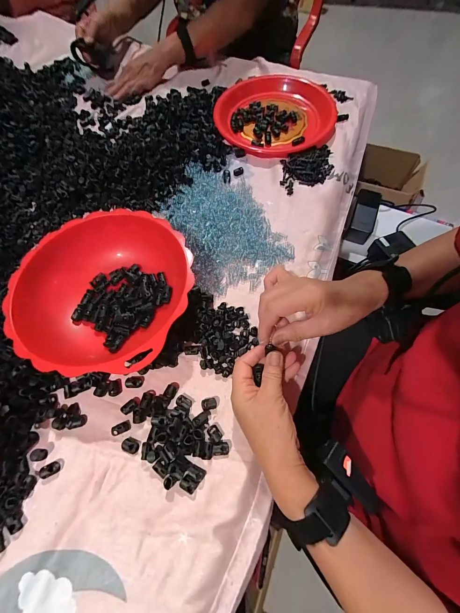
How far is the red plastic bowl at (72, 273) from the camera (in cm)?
38.2
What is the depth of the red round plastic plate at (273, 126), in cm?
60.2
